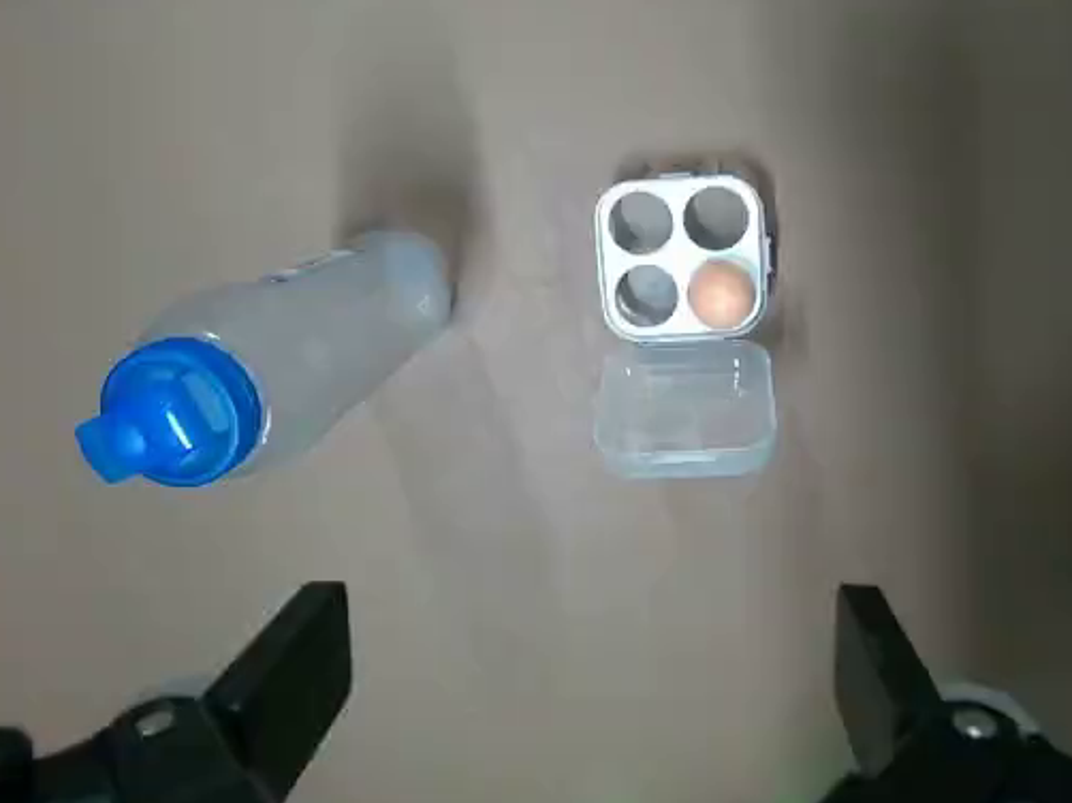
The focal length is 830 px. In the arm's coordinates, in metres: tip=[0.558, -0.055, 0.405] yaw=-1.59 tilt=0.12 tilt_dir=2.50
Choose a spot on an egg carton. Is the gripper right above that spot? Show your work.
Egg carton: pixel (665, 225)
Spot straight below the gripper: (681, 274)
Offset right in the image ≈ -0.011 m
Offset up in the image ≈ 0.030 m
Image right, in the arm's axes = (cos(yaw), sin(yaw)) = (cos(-1.59), sin(-1.59)) = (-0.019, -1.000)
Image up, in the arm's axes = (-sin(yaw), cos(yaw)) = (1.000, -0.019)
Move = offset right × image right + offset up × image up = -0.011 × (-0.019, -1.000) + 0.030 × (1.000, -0.019) = (0.030, 0.010) m
Target = tip + move = (0.558, -0.055) + (0.030, 0.010) = (0.588, -0.045) m
Distance to move = √(0.030² + 0.010²) = 0.032 m
Lined up (within 0.02 m)? 0.032 ≥ 0.02, so no
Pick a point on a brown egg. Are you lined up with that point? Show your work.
Brown egg: pixel (720, 293)
Spot straight below the gripper: (681, 274)
Offset right in the image ≈ 0.024 m
Offset up in the image ≈ -0.010 m
Image right, in the arm's axes = (cos(yaw), sin(yaw)) = (cos(-1.59), sin(-1.59)) = (-0.019, -1.000)
Image up, in the arm's axes = (-sin(yaw), cos(yaw)) = (1.000, -0.019)
Move = offset right × image right + offset up × image up = 0.024 × (-0.019, -1.000) + (-0.010) × (1.000, -0.019) = (-0.010, -0.024) m
Target = tip + move = (0.558, -0.055) + (-0.010, -0.024) = (0.548, -0.079) m
Distance to move = √((-0.010)² + (-0.024)²) = 0.026 m
Lined up (within 0.02 m)? 0.026 ≥ 0.02, so no
